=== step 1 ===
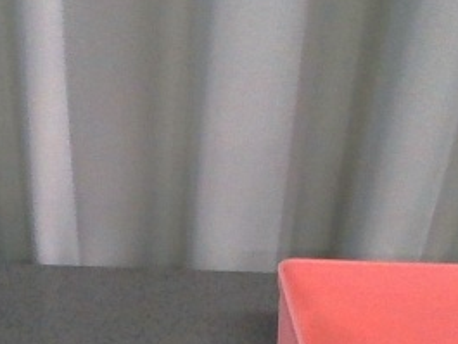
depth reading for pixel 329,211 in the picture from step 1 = 74.1 cm.
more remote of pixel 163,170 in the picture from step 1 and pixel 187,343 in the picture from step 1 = Pixel 163,170 in the picture from step 1.
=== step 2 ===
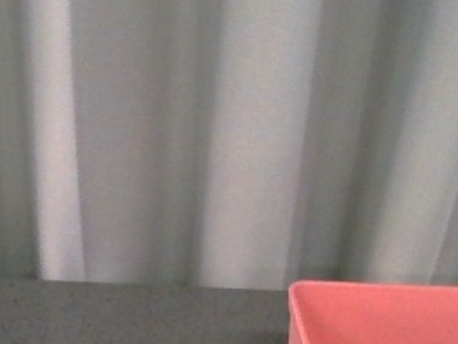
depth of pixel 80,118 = 60.1 cm.
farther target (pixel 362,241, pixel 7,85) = Pixel 362,241.
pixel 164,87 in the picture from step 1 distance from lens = 65.8 cm.
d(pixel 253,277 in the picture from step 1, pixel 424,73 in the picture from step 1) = 24.2 cm.
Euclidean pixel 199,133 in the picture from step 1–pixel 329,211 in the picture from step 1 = 17.0 cm.
